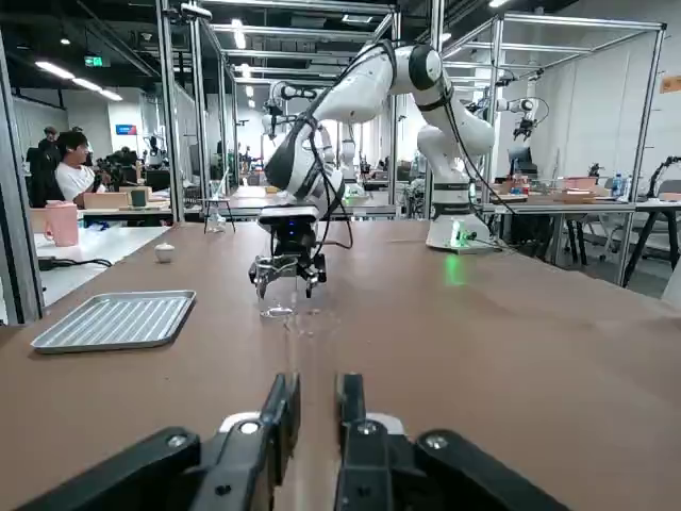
The distance from the camera to point (100, 490) is 9 centimeters.
When point (316, 439) and point (336, 284) are compared by distance to the camera, the closer is point (316, 439).
From the camera's viewpoint, the farther of point (486, 146) and point (549, 410) is point (486, 146).
The scene depth at point (512, 448) is 40 centimeters.
The range from the camera to point (66, 202) is 141 centimeters.
The 3D distance between point (336, 284) and point (316, 439) comes to 54 centimeters.
